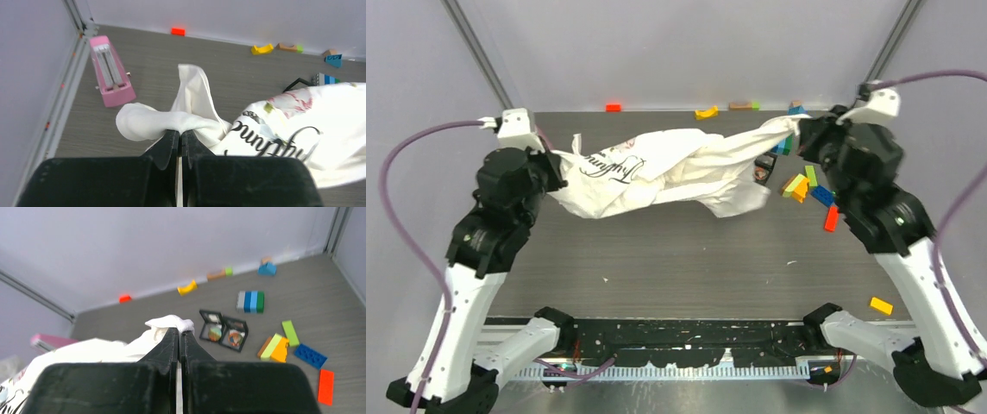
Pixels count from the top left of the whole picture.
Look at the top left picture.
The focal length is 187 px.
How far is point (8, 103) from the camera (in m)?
0.409
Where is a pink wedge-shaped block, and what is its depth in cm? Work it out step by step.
Location: (111, 71)
Edges: (95, 74), (123, 66)
Size in the image = sqrt((123 - 95)^2 + (74 - 66)^2) = 29 px
Real size: about 6.6 cm
Depth = focal length * real size / size in the image = 187 * 6.6 / 29 = 42.6 cm
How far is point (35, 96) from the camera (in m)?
0.493
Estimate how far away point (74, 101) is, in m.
0.531
